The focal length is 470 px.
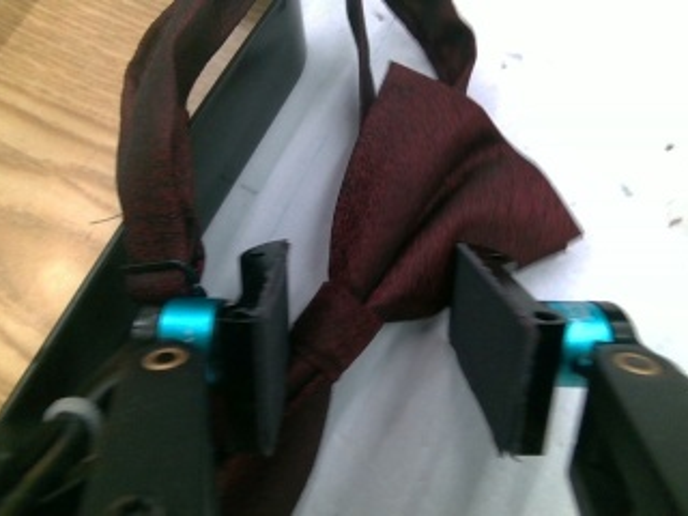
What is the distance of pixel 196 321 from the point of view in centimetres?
6.9

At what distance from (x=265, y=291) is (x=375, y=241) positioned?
0.03 meters

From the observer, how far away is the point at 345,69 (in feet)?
0.44

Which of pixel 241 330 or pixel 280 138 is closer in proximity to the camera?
pixel 241 330

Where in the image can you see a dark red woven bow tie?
[431,183]

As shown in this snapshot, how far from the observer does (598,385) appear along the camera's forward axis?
0.06 m

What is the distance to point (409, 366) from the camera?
4.36 inches

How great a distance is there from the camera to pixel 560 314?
6.7 cm

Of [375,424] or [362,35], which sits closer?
[375,424]

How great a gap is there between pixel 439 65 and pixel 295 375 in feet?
0.31

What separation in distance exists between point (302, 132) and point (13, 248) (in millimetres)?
80

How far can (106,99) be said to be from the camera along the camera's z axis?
0.409ft

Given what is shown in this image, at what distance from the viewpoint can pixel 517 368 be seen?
69 mm

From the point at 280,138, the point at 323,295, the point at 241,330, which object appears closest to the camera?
the point at 241,330

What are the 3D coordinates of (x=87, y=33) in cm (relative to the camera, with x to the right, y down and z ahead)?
(-7.4, -6.5, 13.1)

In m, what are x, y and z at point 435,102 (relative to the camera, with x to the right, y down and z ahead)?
(0.020, -0.034, 0.101)

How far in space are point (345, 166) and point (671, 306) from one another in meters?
0.09

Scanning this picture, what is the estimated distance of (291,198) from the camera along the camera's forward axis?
0.12 meters
